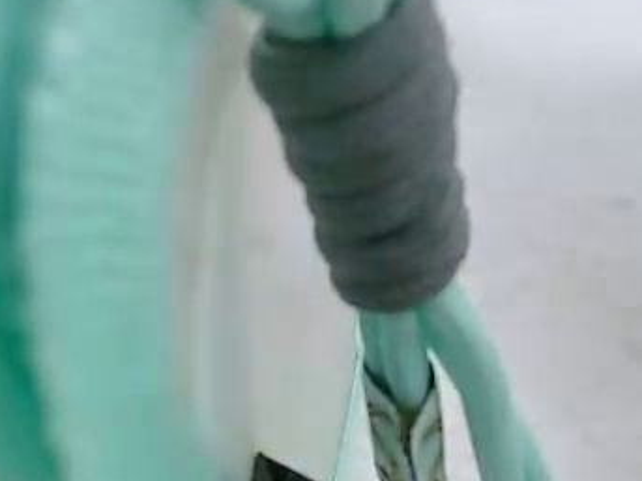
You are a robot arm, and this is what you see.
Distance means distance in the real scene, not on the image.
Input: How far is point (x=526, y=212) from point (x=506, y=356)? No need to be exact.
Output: 5cm
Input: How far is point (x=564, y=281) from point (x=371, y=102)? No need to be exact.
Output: 14cm
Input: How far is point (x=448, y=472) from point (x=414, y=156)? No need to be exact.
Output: 12cm
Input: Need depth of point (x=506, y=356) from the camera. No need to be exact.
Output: 24cm
